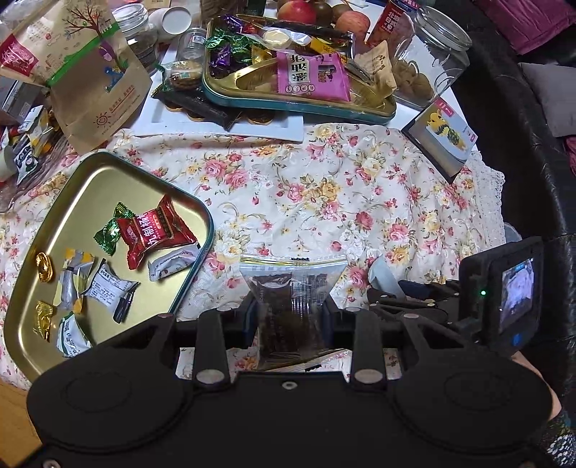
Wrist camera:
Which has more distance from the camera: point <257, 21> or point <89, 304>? point <257, 21>
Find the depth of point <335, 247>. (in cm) around 31.6 centimeters
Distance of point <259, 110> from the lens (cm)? around 34.2 centimeters
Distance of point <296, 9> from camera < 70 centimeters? yes
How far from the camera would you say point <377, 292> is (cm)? around 29.3 centimeters
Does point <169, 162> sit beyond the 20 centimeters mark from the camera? yes
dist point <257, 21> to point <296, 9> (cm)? around 9.9 centimeters
